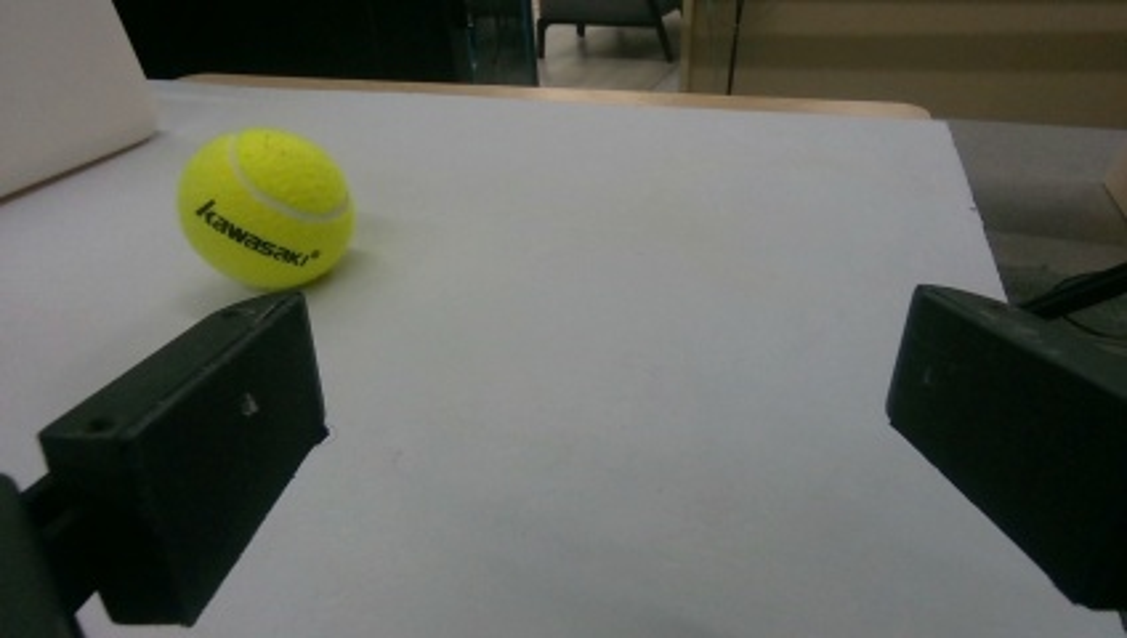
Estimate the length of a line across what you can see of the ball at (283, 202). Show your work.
Actual span ≈ 6.2 cm
Edge pixels: (187, 235), (343, 183)
Apparent span = √((343 - 187)² + (235 - 183)²) = 164 px
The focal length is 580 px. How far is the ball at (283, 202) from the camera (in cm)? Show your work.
Depth = focal length · actual span / apparent span = 580 · 6.2 / 164 = 21.9 cm
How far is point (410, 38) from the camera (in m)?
1.477
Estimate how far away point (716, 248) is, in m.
0.254
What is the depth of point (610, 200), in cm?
30.2
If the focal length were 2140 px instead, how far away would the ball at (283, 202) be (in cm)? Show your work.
Depth = focal length · actual span / apparent span = 2140 · 6.2 / 164 = 80.9 cm
